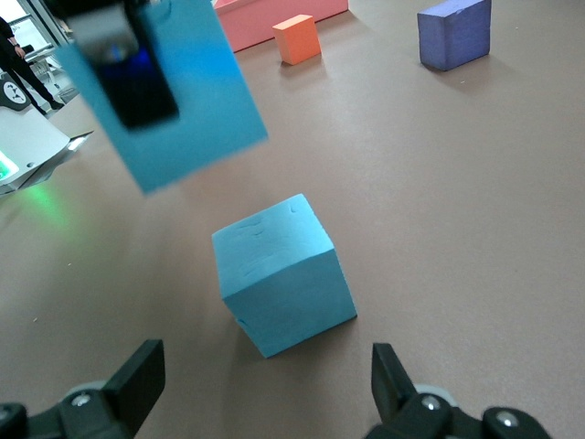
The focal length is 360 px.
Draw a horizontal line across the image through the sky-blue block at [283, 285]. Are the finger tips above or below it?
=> below
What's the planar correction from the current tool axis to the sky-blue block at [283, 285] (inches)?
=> 0.2 in to the right, 0.9 in up
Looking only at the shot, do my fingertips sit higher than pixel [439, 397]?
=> yes
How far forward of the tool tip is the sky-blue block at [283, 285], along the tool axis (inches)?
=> 0.9 in
